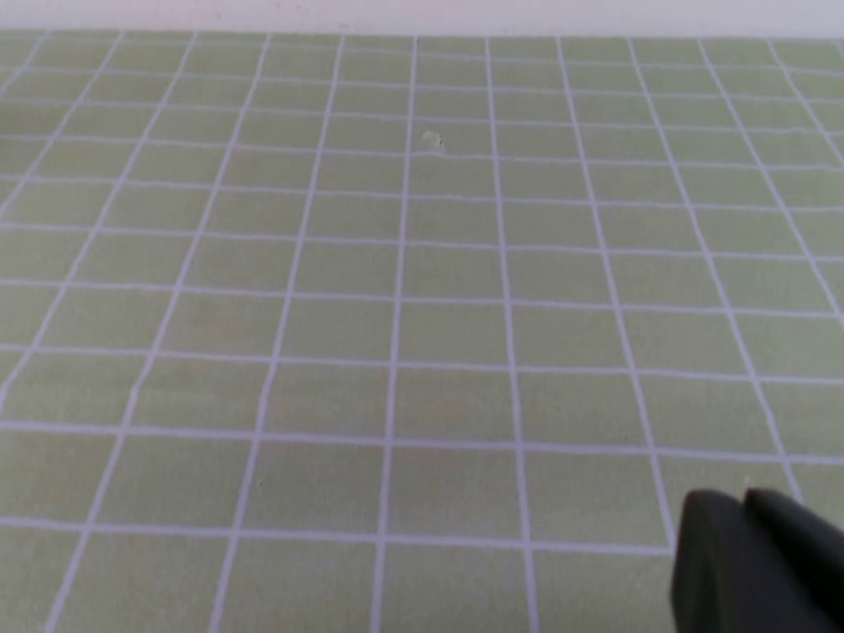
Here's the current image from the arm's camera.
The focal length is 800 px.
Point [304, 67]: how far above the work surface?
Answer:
Roughly 0 inches.
